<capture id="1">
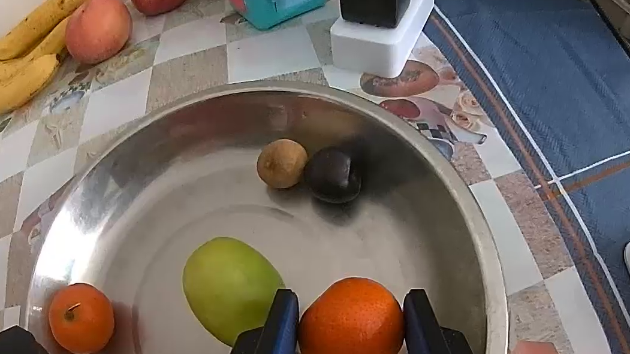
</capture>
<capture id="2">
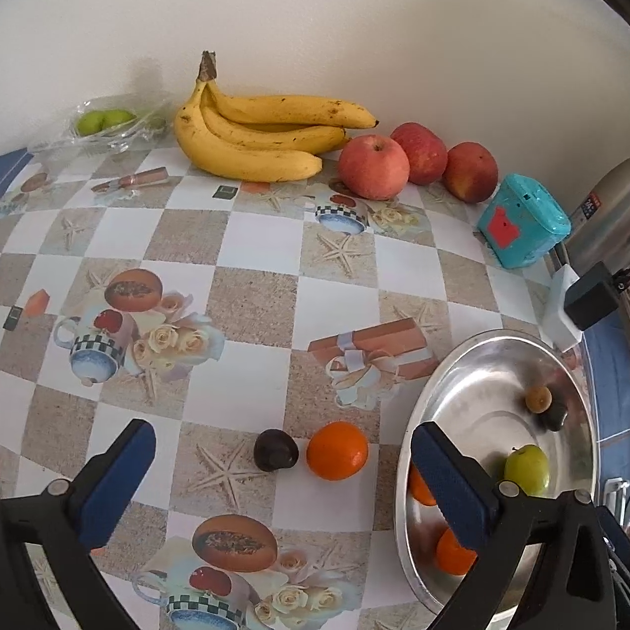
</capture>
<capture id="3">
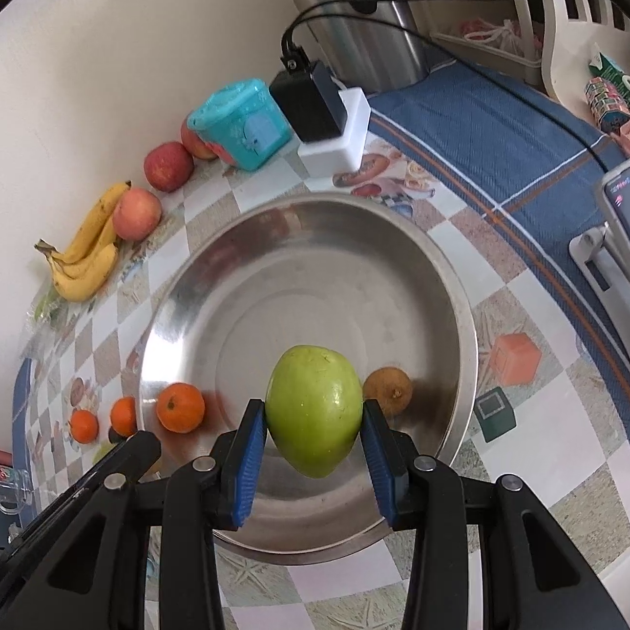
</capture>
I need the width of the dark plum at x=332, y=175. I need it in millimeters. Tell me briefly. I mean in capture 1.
In reality, the dark plum at x=332, y=175 is 26 mm wide.
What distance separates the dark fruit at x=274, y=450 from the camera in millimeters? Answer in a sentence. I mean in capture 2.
The camera's distance to the dark fruit at x=274, y=450 comes out to 170 mm.
